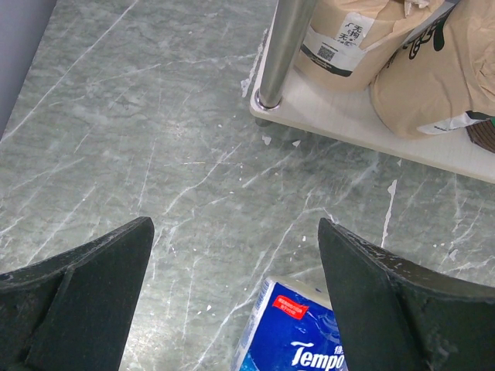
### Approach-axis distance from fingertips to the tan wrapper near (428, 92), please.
roughly 14.9 cm

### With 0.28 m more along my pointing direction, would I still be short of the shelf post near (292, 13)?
no

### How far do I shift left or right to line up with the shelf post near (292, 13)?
2.6 cm right

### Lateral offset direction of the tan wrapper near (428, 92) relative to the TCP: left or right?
right

